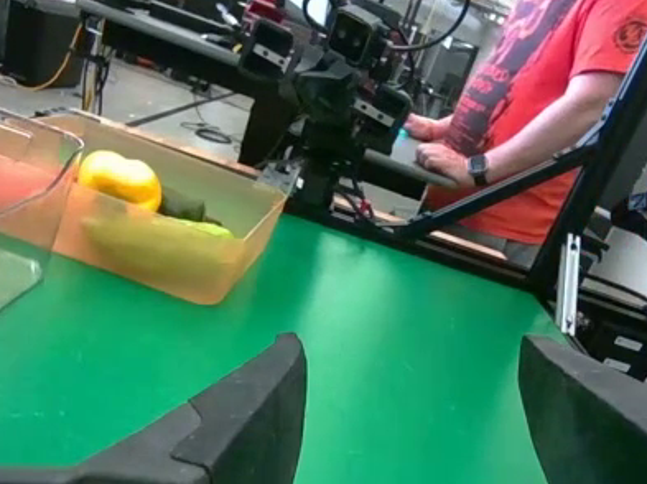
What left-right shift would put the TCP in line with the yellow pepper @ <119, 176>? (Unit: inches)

left by 9.1

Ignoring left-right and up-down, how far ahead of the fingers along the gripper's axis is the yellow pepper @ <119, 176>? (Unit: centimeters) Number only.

37.2

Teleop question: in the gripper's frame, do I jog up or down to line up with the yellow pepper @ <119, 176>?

down

